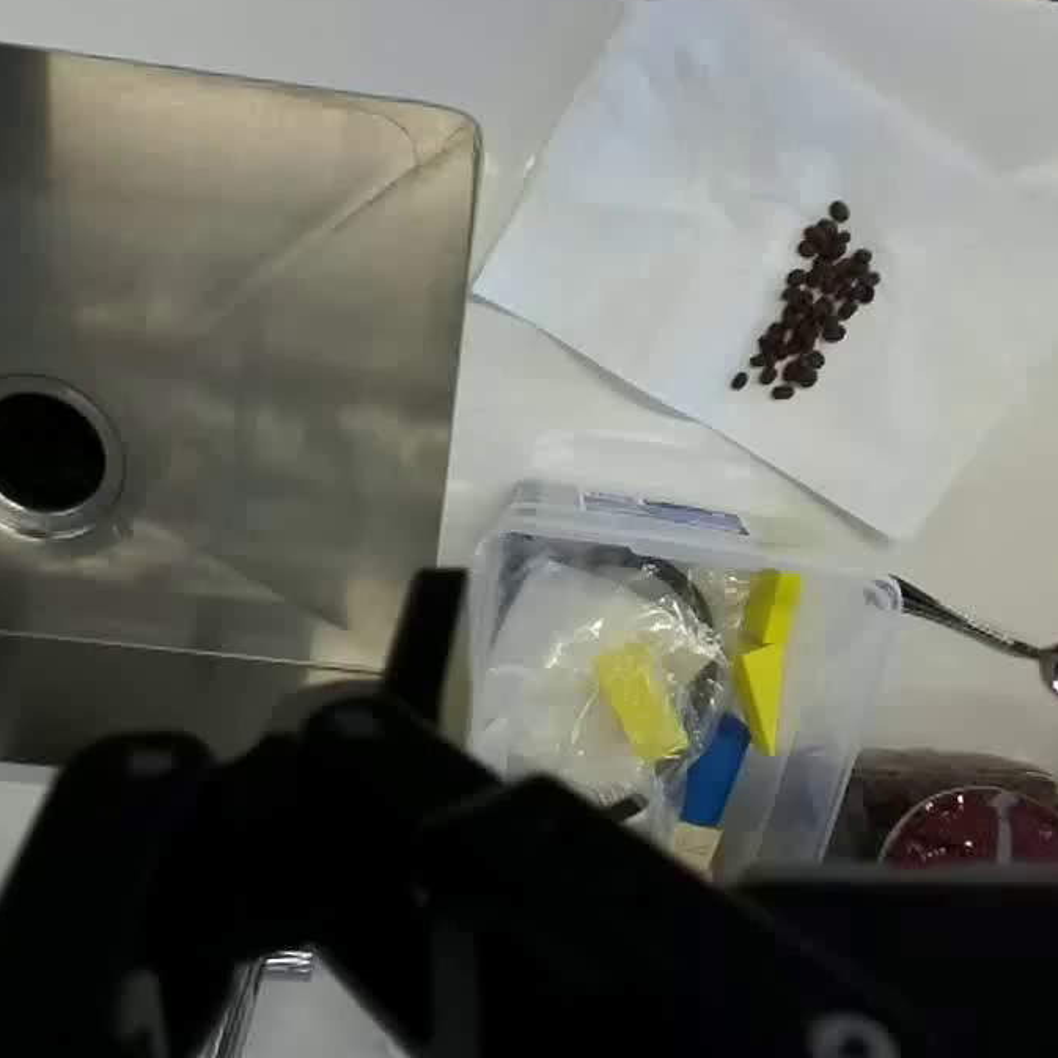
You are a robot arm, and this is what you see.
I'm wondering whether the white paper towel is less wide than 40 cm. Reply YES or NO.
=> YES
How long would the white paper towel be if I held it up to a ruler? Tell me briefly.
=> Approximately 27.4 cm.
